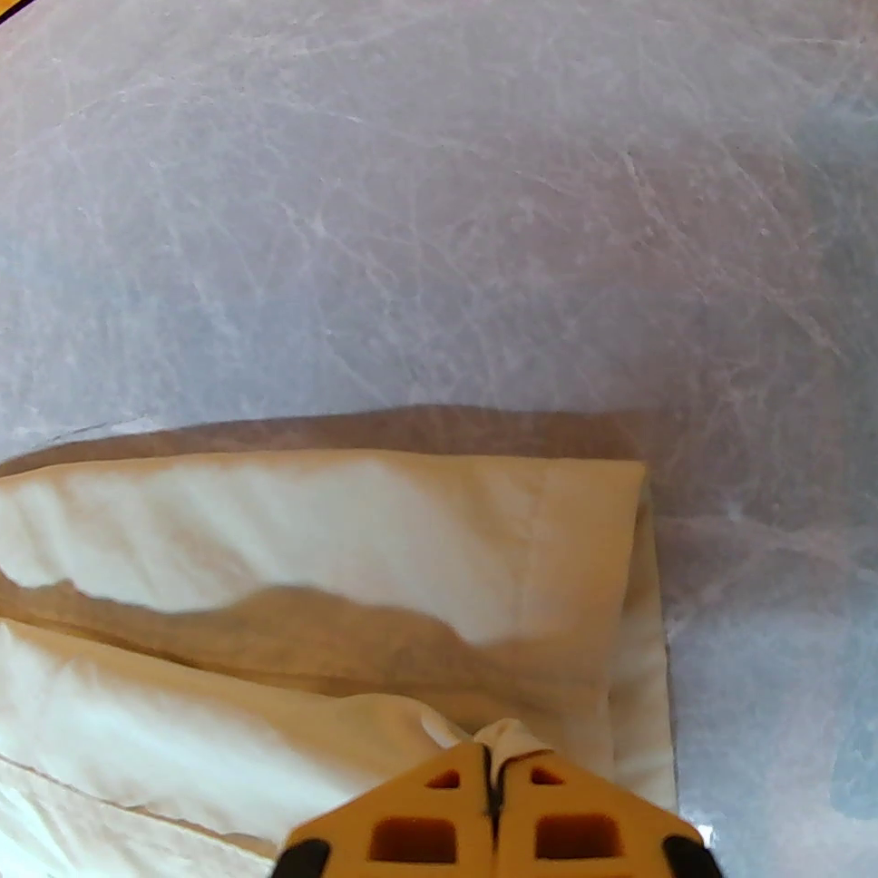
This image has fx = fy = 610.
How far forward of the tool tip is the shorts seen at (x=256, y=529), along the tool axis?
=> about 5.2 cm
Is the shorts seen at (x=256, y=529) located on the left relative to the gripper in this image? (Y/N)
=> Y
